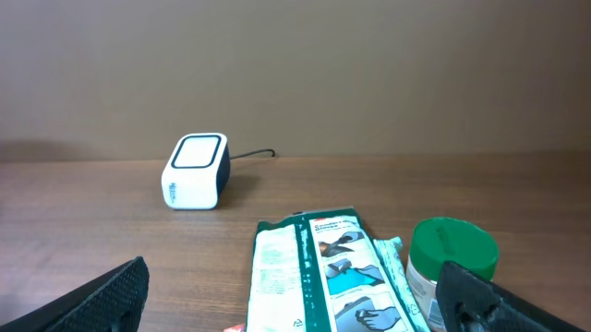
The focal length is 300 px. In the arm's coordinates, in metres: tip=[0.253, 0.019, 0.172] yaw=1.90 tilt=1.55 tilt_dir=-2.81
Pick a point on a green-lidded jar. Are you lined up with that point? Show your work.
Green-lidded jar: pixel (448, 239)
Going straight down, the gripper lands: below the picture
Gap right in the picture: about 0.127 m
Gap up in the picture: about 0.133 m
Picture right, in the arm's axes = (cos(yaw), sin(yaw)) = (cos(1.90), sin(1.90)) = (-0.323, 0.946)
Picture up, in the arm's axes = (-sin(yaw), cos(yaw)) = (-0.946, -0.323)
Move = gap right * picture right + gap up * picture up = 0.127 * (-0.323, 0.946) + 0.133 * (-0.946, -0.323) = (-0.167, 0.077) m
Target = tip + move = (0.253, 0.019) + (-0.167, 0.077) = (0.086, 0.096) m
Distance to move = sqrt((-0.167)^2 + 0.077^2) = 0.184 m
Lined up (within 0.02 m)? 0.184 >= 0.02, so no
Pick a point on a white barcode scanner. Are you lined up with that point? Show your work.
White barcode scanner: pixel (196, 174)
Going straight down, the gripper lands: below the picture
Gap right in the picture: about -0.158 m
Gap up in the picture: about 0.334 m
Picture right, in the arm's axes = (cos(yaw), sin(yaw)) = (cos(1.90), sin(1.90)) = (-0.323, 0.946)
Picture up, in the arm's axes = (-sin(yaw), cos(yaw)) = (-0.946, -0.323)
Move = gap right * picture right + gap up * picture up = -0.158 * (-0.323, 0.946) + 0.334 * (-0.946, -0.323) = (-0.265, -0.257) m
Target = tip + move = (0.253, 0.019) + (-0.265, -0.257) = (-0.012, -0.238) m
Distance to move = sqrt((-0.265)^2 + (-0.257)^2) = 0.369 m
Lined up (within 0.02 m)? 0.369 >= 0.02, so no
